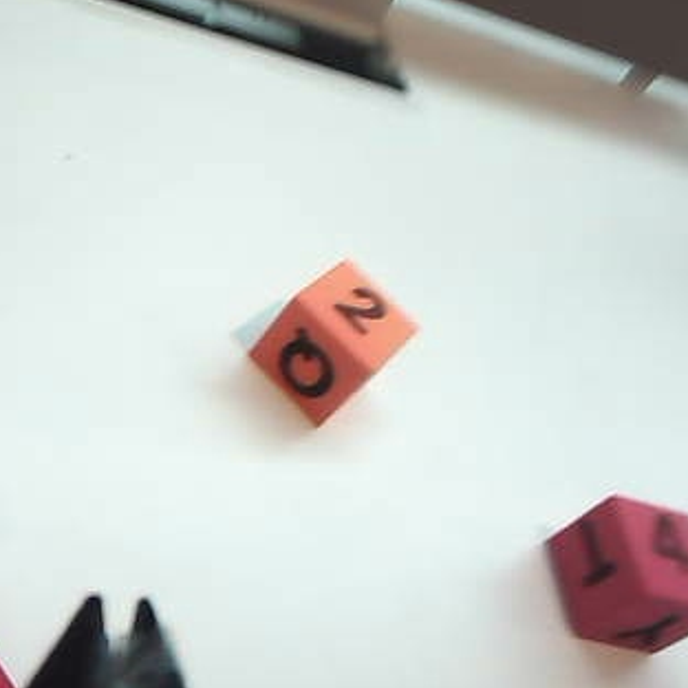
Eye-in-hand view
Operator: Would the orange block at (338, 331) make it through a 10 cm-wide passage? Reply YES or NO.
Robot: YES
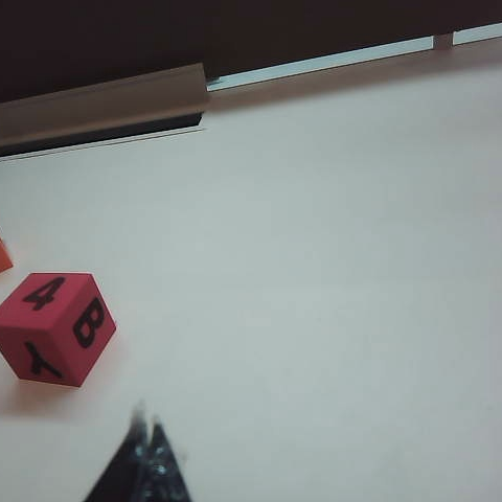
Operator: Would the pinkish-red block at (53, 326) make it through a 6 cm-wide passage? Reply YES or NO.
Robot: NO
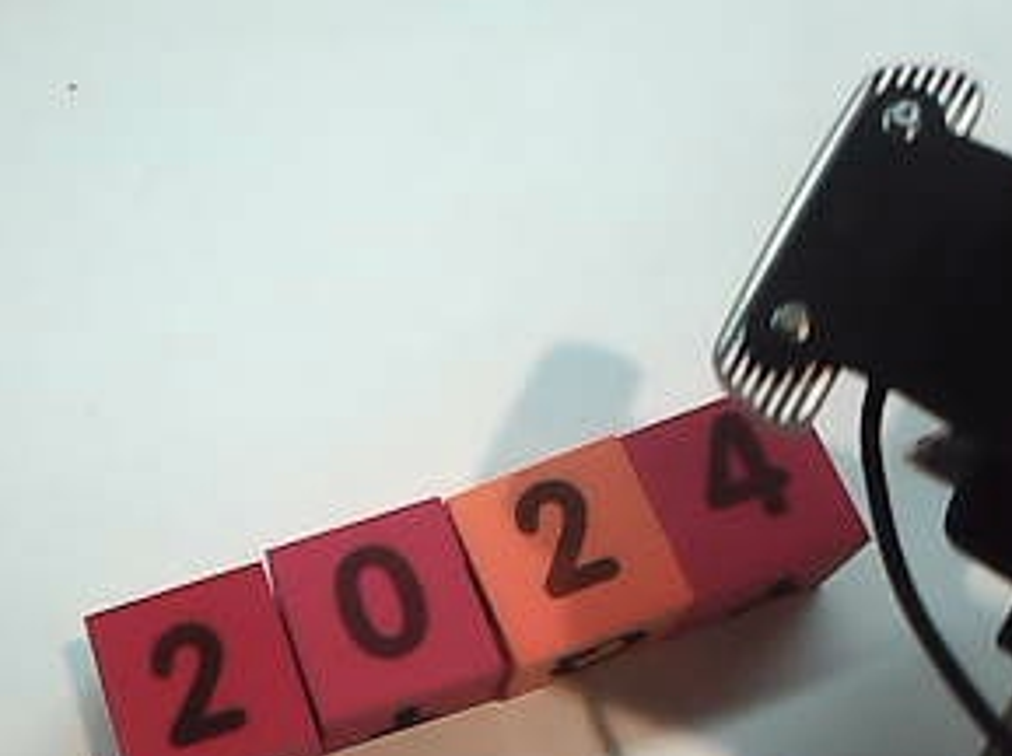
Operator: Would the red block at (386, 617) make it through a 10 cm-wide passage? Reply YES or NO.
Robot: YES
